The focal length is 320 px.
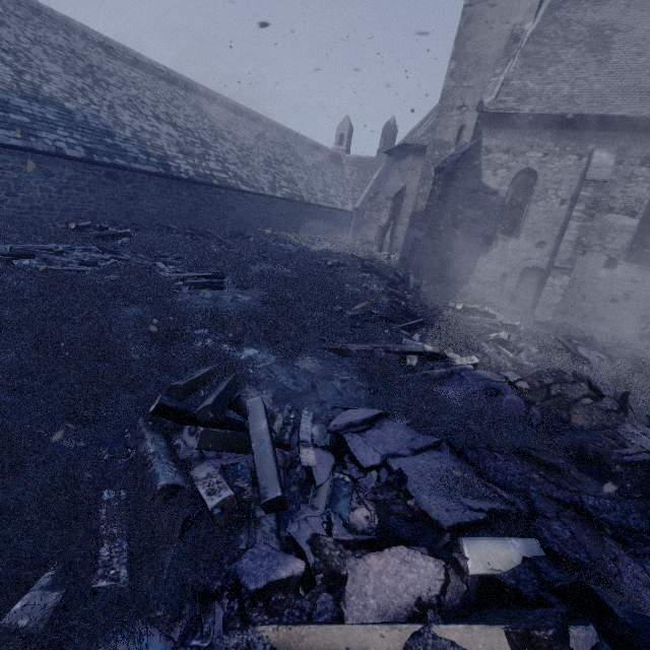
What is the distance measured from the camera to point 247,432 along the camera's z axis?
374 cm

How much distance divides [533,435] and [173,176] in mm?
17532

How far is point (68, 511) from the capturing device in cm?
231

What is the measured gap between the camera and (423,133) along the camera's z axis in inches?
792

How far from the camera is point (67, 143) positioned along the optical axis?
40.2 ft

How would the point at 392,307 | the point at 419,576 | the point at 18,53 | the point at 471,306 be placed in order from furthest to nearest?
the point at 18,53, the point at 471,306, the point at 392,307, the point at 419,576

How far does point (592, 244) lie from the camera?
12.0 m

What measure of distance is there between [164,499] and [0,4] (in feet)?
70.9

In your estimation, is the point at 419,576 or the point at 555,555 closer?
the point at 419,576

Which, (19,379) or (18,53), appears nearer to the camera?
(19,379)

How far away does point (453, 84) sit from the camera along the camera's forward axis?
49.9 ft

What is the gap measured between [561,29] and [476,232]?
8450mm

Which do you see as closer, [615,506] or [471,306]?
[615,506]

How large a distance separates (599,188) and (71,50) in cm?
2263

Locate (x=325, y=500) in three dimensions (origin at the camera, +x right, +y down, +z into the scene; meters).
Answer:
(0.00, 1.63, 3.02)

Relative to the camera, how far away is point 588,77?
11711 mm

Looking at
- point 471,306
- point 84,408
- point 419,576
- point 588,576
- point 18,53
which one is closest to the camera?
point 419,576

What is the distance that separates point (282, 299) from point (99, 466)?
18.8 feet

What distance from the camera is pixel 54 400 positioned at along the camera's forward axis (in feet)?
11.0

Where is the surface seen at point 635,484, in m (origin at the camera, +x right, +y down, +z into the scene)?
(3.41, 1.76, 3.57)

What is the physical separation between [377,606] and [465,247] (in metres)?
14.3

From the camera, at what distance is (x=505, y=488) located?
3227 millimetres

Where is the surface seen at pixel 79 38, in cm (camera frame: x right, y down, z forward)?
(-1196, -1399, 1584)
